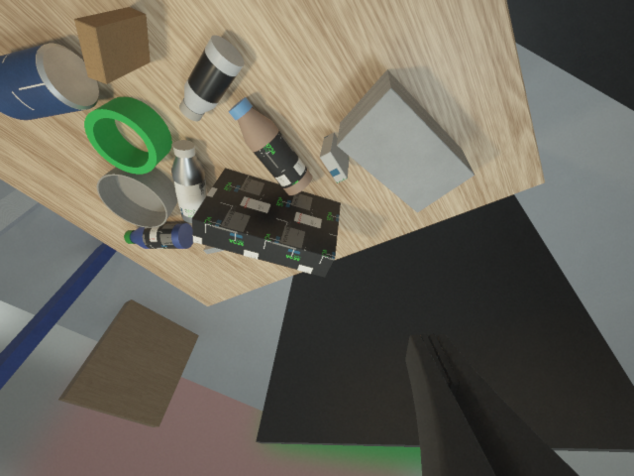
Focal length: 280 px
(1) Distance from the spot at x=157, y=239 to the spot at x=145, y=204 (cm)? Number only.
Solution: 7
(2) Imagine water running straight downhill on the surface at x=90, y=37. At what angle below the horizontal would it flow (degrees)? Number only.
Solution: 1
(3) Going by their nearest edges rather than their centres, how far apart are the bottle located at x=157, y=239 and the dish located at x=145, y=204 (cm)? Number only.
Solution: 2
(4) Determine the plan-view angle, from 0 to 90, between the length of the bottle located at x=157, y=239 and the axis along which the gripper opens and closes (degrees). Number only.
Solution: 7
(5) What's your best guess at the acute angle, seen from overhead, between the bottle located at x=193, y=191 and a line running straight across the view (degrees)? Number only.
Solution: 79
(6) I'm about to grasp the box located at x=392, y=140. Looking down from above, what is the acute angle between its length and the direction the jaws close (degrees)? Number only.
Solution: 39
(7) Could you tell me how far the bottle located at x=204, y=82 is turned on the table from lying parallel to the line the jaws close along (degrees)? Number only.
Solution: 45
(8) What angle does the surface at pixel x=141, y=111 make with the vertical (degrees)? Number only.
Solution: 0
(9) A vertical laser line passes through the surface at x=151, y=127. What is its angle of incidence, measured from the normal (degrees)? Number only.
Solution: 90
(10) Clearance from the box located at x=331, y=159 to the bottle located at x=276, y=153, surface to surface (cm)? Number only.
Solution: 4
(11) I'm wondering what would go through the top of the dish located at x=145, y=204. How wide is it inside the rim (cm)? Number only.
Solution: 11
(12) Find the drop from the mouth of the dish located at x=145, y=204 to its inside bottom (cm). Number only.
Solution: 4
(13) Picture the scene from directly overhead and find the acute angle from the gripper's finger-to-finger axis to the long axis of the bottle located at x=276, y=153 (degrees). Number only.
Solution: 57
